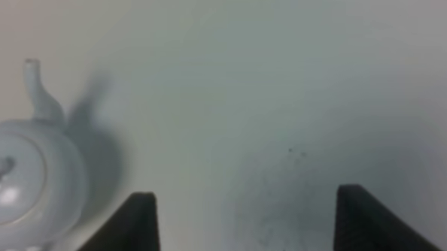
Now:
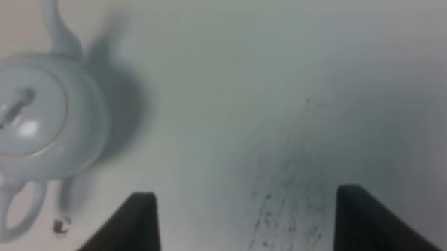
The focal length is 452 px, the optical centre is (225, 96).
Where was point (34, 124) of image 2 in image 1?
[14, 191]
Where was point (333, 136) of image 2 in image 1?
[309, 192]
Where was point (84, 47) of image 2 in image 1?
[66, 111]
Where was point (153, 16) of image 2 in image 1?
[133, 79]
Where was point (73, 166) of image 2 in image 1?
[51, 232]
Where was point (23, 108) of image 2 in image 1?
[4, 176]
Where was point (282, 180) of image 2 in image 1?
[261, 238]
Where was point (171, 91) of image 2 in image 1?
[150, 151]
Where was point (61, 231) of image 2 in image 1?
out of view
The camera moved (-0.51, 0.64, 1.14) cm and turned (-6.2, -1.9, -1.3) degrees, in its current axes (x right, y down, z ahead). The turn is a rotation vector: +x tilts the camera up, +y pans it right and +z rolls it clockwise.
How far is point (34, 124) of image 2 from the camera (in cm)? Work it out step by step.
Same point in image 1: (14, 191)
Lens distortion: small
With the camera's turn undone = (14, 191) rotated by (6.2, 1.9, 1.3) degrees = (34, 135)
Disparity in y = 135 - 124 = 11 px
Pixels from centre = 135 - 96 = 39 px
Depth = (focal length · move down - pixels from centre · move ahead) / disparity = (452 · 0.64 - 39 · 1.14) / 11 = (289.28 - 44.46) / 11 = 244.82 / 11 = 22.3 cm
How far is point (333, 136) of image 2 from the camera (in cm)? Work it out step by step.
Same point in image 1: (309, 192)
Lens distortion: small
With the camera's turn undone = (309, 192) rotated by (6.2, 1.9, 1.3) degrees = (321, 144)
Disparity in x = 321 - 333 = -12 px
Pixels from centre = 321 - 225 = 96 px
Depth = (focal length · move right - pixels from centre · move ahead) / disparity = (452 · (-0.51) - 96 · 1.14) / (-12) = (-230.52 - 109.44) / (-12) = -339.96 / (-12) = 28.3 cm
